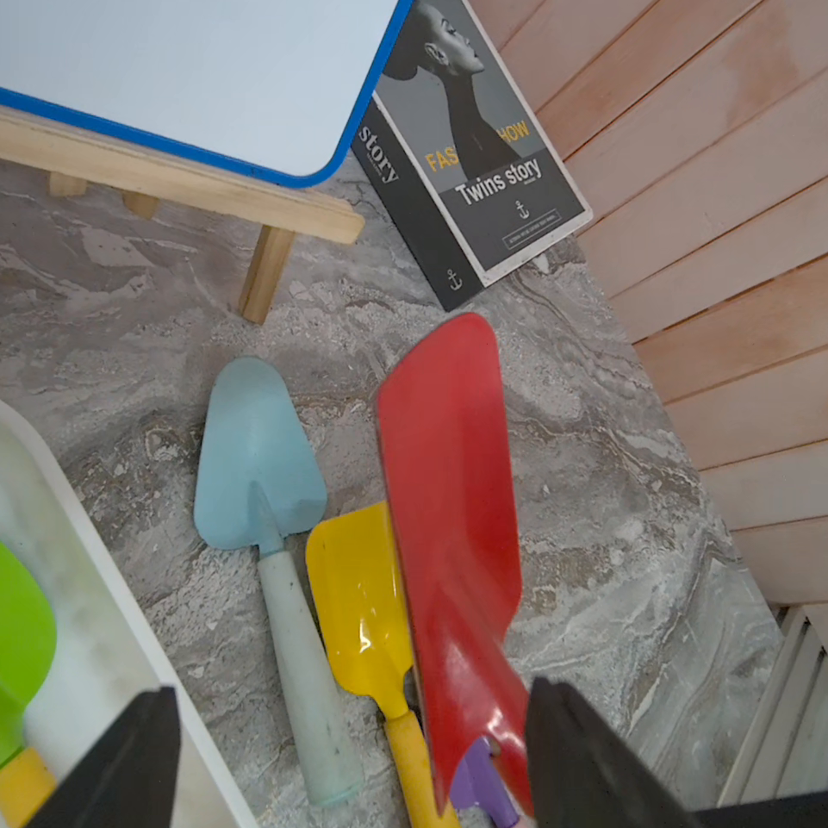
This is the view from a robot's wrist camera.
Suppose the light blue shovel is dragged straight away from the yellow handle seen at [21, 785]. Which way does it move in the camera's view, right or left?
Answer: Right
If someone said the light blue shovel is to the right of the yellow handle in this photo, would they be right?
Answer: Yes
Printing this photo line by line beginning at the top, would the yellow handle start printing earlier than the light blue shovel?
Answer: No
